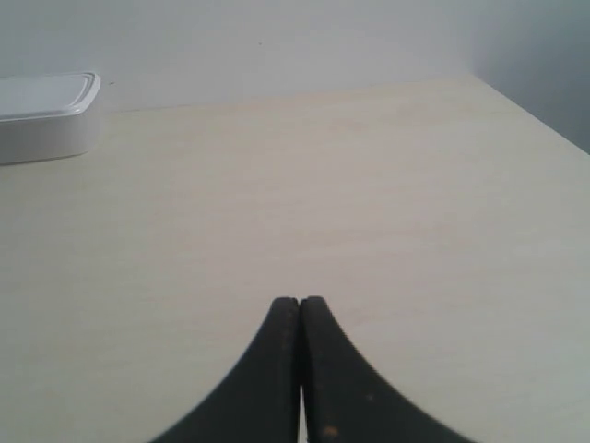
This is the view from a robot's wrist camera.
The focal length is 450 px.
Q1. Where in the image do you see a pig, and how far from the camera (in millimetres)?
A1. Not found.

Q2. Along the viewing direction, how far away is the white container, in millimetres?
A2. Roughly 523mm.

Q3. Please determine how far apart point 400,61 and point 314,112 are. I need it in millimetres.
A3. Roughly 170mm.

